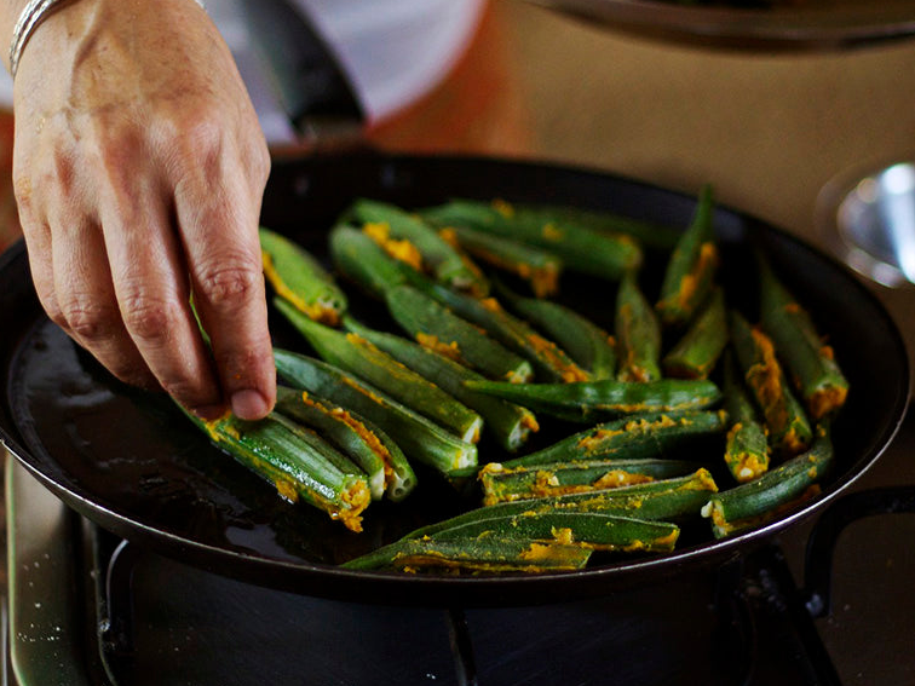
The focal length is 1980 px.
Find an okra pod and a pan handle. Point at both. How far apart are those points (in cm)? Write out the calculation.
Okra pod: pixel (604, 397), depth ≈ 71.2 cm
Pan handle: pixel (301, 67), depth ≈ 92.2 cm
Gap across the image ≈ 19.1 cm
Depth gap = 92.2 - 71.2 = 21.0 cm
Straight-line distance = √(gap across the image² + depth gap²) = √(19.1² + 21.0²) = 28.4 cm
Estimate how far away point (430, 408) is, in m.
0.720
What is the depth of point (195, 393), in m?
0.648
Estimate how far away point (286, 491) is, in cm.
68.2
